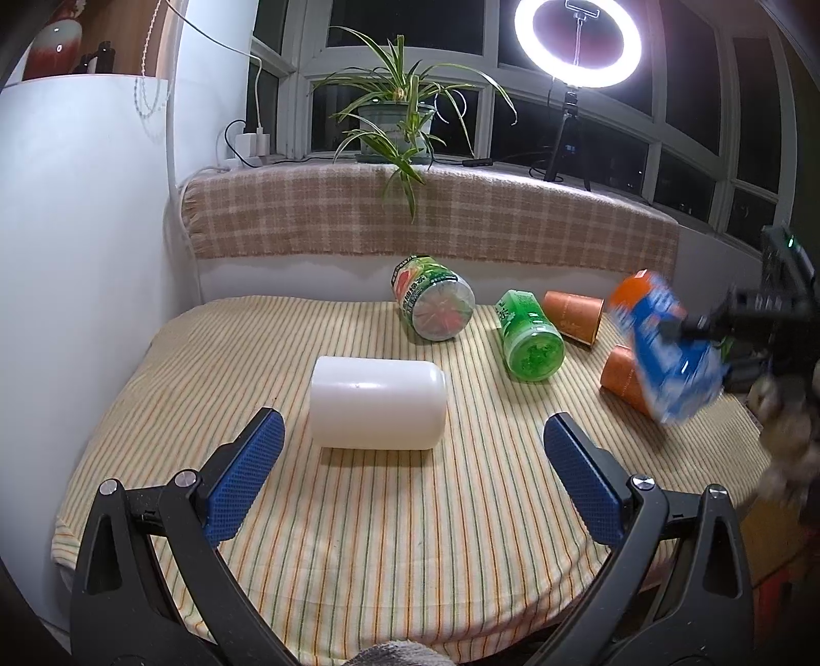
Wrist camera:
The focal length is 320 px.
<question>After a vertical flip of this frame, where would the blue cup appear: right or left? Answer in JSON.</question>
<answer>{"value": "right"}</answer>
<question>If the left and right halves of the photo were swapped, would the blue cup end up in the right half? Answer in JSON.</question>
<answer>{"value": "no"}</answer>
